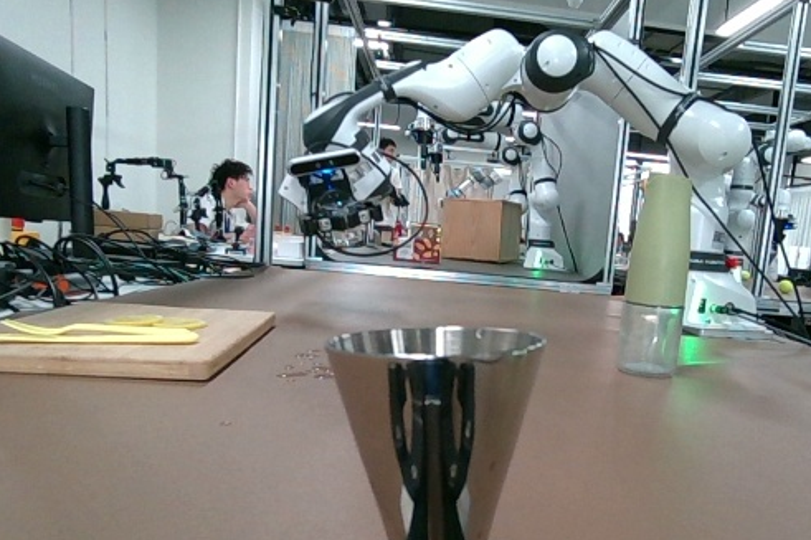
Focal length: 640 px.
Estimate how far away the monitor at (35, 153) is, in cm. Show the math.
Real span ≈ 31.4 cm
Endpoints: (35, 55), (35, 220)
Span in the image = 220 - 55 = 165 px
Depth = focal length · real span / span in the image = 640 · 31.4 / 165 = 121.8 cm
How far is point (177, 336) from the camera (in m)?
0.624
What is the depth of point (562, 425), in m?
0.518
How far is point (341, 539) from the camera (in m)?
0.300
